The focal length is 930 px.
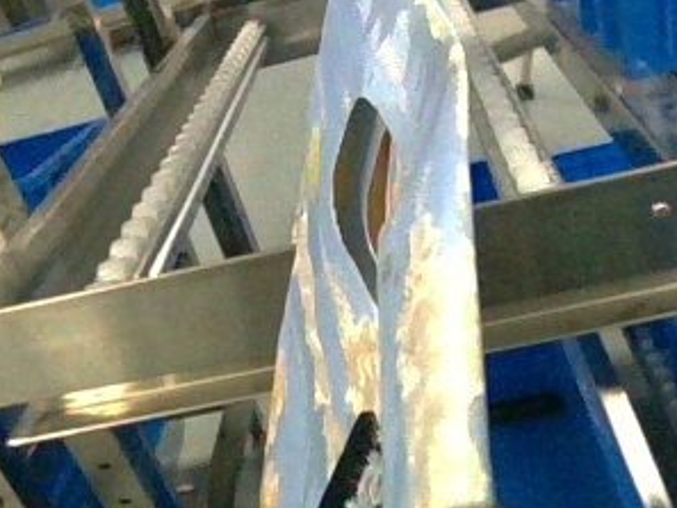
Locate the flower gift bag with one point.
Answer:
(377, 285)

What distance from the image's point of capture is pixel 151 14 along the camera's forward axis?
1185mm

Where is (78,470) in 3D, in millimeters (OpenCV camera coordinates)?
(-259, 216, 912)

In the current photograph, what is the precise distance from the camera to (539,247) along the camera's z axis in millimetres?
546

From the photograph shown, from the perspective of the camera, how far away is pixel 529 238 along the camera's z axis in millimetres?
545

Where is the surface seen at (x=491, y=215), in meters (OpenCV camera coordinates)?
(0.090, -0.024, 0.546)

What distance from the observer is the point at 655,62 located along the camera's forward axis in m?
0.65

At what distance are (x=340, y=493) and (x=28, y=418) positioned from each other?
577 mm

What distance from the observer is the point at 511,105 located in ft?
2.47

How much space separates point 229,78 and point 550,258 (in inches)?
24.10

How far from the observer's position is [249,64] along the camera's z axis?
1.13m

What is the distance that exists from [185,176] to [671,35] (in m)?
0.42

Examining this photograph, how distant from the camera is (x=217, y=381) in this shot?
57.1 centimetres

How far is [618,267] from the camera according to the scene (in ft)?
1.77
